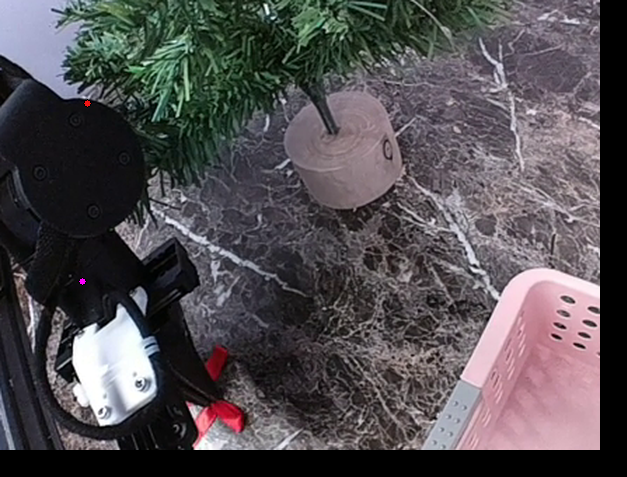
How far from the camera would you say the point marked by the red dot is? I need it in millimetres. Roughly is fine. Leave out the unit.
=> 181
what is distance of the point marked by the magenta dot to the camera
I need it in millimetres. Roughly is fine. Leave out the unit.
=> 237
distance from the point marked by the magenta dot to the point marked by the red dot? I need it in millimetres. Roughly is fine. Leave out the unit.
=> 102
